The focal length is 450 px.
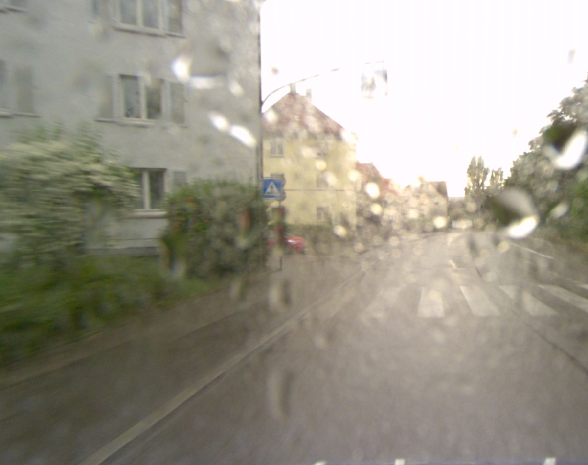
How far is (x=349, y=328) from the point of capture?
7.56 m

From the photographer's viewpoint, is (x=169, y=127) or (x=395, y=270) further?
(x=395, y=270)

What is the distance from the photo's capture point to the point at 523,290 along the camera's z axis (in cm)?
1024

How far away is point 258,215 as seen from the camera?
13953 millimetres

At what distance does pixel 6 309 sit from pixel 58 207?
1.37 metres

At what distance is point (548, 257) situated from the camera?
19.0 metres

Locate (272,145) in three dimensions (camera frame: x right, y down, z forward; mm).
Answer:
(-1278, -7328, 39017)

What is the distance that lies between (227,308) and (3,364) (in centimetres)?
439

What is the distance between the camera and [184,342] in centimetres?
704

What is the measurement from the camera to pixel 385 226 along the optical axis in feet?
164

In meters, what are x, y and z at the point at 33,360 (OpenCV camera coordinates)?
(-2.84, 1.47, 6.00)

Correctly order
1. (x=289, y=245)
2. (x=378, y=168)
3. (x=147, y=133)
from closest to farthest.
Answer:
(x=147, y=133) → (x=289, y=245) → (x=378, y=168)

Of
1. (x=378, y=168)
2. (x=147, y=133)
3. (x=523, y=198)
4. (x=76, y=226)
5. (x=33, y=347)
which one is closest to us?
(x=33, y=347)

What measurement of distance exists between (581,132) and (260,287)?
89.6 ft

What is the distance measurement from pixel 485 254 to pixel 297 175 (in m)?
20.7

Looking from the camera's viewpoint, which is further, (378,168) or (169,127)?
(378,168)

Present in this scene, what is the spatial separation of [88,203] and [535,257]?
62.1ft

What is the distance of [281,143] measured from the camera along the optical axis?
39009 mm

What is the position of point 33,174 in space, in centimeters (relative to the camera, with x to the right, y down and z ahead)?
(-324, -76, 683)

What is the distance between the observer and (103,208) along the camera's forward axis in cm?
700

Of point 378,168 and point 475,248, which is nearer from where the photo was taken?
point 475,248

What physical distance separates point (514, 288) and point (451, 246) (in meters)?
19.8

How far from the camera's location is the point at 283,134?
38498mm
